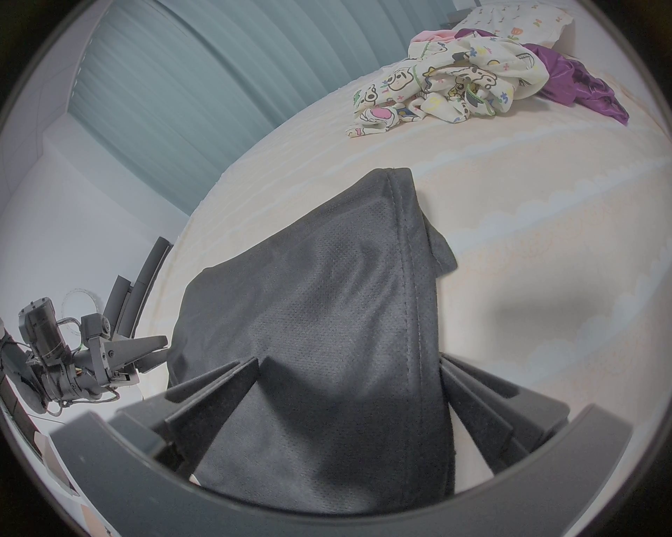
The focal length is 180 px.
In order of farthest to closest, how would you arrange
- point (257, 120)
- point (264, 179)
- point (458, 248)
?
point (257, 120)
point (264, 179)
point (458, 248)

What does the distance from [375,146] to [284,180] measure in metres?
0.16

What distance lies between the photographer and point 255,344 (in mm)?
150

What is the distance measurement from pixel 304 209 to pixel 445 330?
17.5 centimetres

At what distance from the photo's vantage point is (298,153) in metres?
0.33

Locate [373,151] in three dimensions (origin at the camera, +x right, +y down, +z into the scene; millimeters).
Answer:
(44, -136, 185)

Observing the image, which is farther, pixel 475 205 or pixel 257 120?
pixel 257 120

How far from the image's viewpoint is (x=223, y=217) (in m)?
0.39

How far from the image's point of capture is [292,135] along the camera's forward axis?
475mm

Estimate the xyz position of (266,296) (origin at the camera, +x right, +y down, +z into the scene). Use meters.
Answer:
(-0.068, 0.027, 0.171)

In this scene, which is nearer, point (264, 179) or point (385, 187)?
point (385, 187)

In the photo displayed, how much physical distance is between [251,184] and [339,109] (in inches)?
12.15

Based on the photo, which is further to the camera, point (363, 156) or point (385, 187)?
point (363, 156)

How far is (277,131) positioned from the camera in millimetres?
812

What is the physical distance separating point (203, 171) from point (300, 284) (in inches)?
83.86

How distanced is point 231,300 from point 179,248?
0.70 metres

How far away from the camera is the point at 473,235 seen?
89mm

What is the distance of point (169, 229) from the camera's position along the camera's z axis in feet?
5.67

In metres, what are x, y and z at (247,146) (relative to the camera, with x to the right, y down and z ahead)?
(-0.770, -1.078, 1.316)

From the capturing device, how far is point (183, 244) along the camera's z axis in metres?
0.60

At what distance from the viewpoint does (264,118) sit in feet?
3.67

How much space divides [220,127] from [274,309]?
1.82 meters

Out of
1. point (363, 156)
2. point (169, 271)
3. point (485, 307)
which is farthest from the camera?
point (169, 271)
